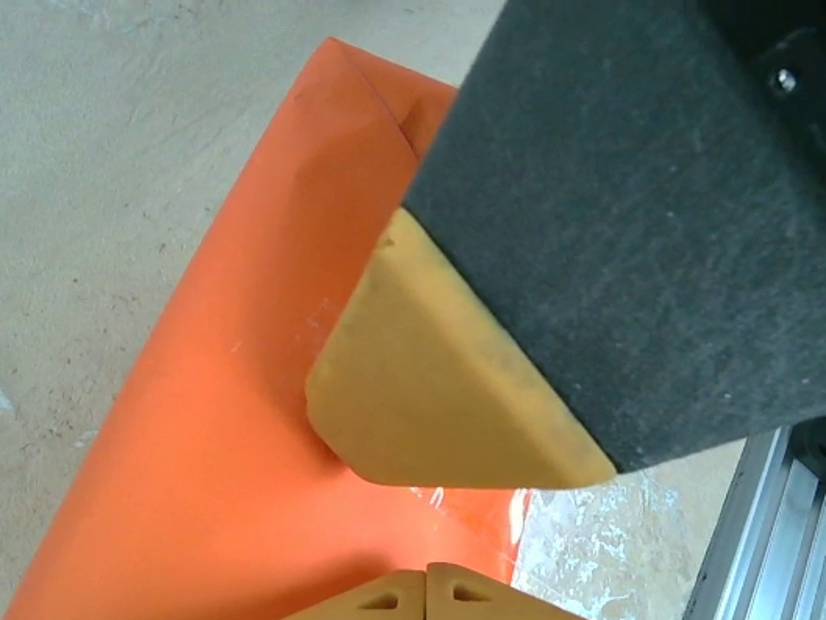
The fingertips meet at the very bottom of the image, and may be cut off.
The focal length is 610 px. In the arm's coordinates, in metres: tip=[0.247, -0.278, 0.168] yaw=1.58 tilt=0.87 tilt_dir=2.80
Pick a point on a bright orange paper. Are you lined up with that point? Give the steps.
Bright orange paper: at (211, 519)
Where the gripper would land if it went straight down: (266, 587)
Gap right in the image ≈ -0.033 m
Gap up in the image ≈ 0.009 m
Image right, in the arm's axes = (cos(yaw), sin(yaw)) = (cos(1.58), sin(1.58)) = (-0.009, 1.000)
Image up, in the arm's axes = (-sin(yaw), cos(yaw)) = (-1.000, -0.009)
Move = gap right · image right + gap up · image up = -0.033 · (-0.009, 1.000) + 0.009 · (-1.000, -0.009) = (-0.009, -0.033) m
Target = tip + move = (0.247, -0.278) + (-0.009, -0.033) = (0.238, -0.311) m
Length of the move = √((-0.009)² + (-0.033)²) = 0.034 m
Lined up (within 0.02 m)? 0.034 ≥ 0.02, so no
